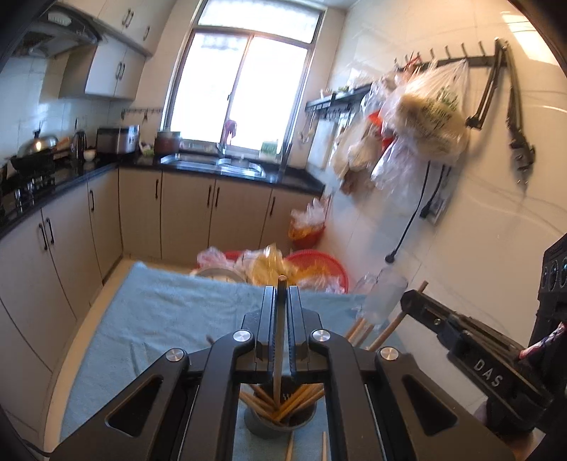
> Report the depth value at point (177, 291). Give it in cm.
45.0 centimeters
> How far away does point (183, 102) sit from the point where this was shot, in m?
1.530 meters
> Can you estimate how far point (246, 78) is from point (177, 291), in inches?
72.7 inches
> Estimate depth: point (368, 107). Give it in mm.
695 millimeters
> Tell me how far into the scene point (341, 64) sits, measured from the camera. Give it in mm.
1290 millimeters
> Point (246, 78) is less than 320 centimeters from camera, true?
Yes
